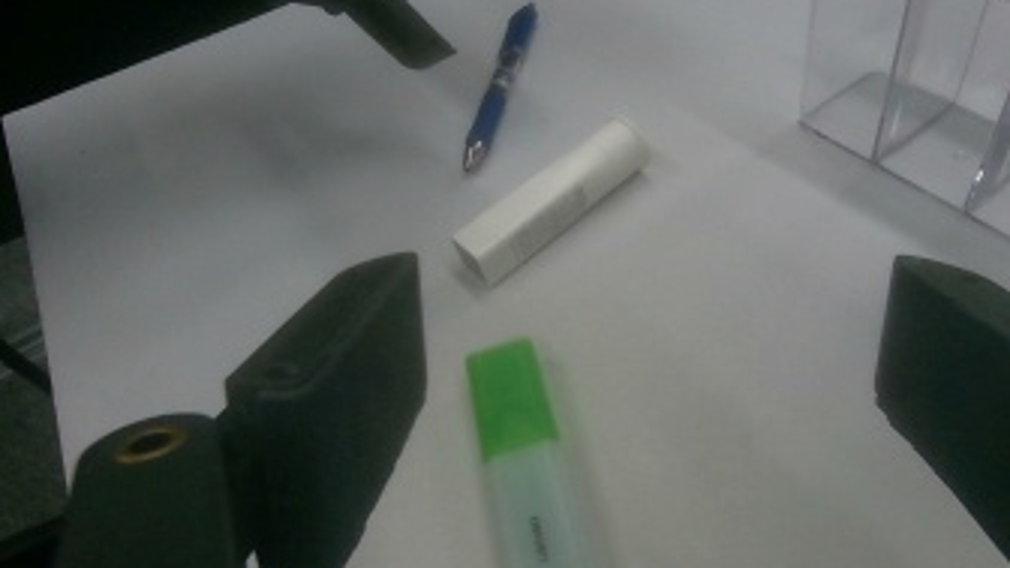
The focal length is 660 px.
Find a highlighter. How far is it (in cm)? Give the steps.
Pixel: (542, 524)
Endpoints: (487, 487), (566, 471)
Size in pixels = √((566 − 487)² + (487 − 471)²) = 81 px
Actual size ≈ 2.3 cm
Distance = focal length × actual size / size in pixels = 660 × 2.3 / 81 = 18.7 cm
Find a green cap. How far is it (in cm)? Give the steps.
Pixel: (506, 380)
Endpoints: (476, 407), (542, 388)
Size in pixels = √((542 − 476)² + (407 − 388)²) = 69 px
Actual size ≈ 2.2 cm
Distance = focal length × actual size / size in pixels = 660 × 2.2 / 69 = 21.0 cm
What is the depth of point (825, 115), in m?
0.282
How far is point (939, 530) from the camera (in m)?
0.178
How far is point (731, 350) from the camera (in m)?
0.225
